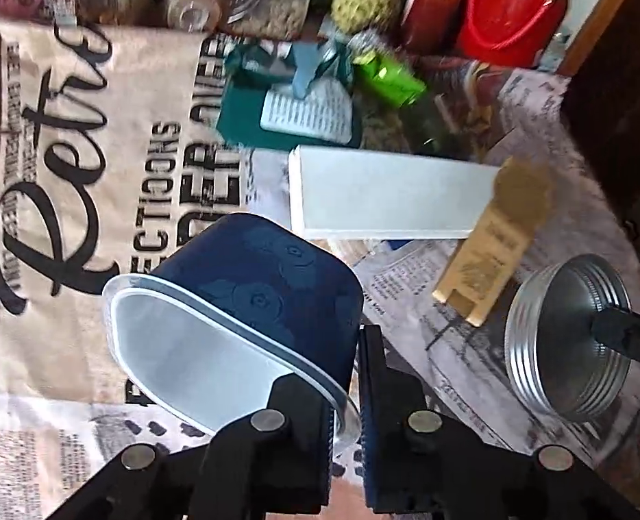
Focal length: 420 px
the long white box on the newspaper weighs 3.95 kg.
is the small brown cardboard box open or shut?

its end flap is open.

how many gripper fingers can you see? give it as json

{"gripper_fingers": 2}

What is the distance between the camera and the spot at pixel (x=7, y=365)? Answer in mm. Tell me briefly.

It's 189 millimeters away.

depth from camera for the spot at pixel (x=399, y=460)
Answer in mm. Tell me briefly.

It's roughly 73 millimeters from the lens.

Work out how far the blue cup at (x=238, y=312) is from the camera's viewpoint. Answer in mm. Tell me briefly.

The depth is 90 millimeters.

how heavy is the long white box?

3.95 kg

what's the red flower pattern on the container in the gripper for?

the flower pattern on that container is blue, not red, and it looks like it's just decoration.

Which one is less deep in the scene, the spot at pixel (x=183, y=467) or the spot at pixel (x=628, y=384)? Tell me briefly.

Should be the spot at pixel (x=183, y=467).

